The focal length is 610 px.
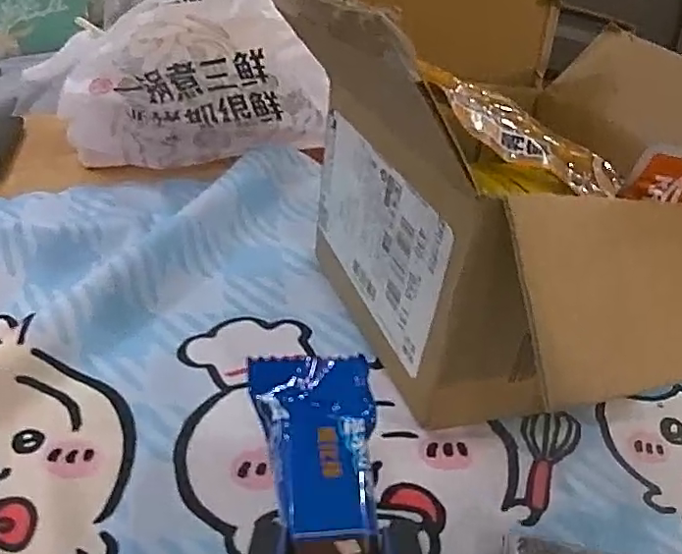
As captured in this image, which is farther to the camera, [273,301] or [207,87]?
[207,87]

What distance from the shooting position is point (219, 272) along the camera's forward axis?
346 mm

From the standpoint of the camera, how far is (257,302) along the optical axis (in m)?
0.33

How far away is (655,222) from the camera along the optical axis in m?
0.21

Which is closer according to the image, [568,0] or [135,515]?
[135,515]

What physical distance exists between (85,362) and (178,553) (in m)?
0.12

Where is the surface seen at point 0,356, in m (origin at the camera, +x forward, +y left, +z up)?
(0.242, 0.156, -0.031)

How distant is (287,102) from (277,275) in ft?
0.48

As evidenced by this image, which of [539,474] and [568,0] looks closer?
[539,474]

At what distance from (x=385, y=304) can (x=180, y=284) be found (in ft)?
0.40

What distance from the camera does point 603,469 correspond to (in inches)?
9.68

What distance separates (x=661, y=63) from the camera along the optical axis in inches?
11.83

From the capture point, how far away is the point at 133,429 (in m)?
0.24

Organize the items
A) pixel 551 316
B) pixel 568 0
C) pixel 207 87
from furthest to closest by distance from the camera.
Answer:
pixel 568 0
pixel 207 87
pixel 551 316

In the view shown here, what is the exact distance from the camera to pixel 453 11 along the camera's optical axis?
30.8cm

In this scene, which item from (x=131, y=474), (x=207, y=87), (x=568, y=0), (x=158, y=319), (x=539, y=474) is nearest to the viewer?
(x=131, y=474)

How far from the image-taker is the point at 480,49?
32.7 cm

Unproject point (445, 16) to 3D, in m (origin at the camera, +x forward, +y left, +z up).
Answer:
(0.309, -0.057, 0.146)

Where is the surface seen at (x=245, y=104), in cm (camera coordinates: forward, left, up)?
(42.6, 6.8, 12.8)

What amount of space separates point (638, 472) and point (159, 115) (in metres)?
0.38

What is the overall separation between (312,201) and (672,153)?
273 millimetres

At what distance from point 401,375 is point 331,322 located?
64mm

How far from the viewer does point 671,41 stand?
1986mm
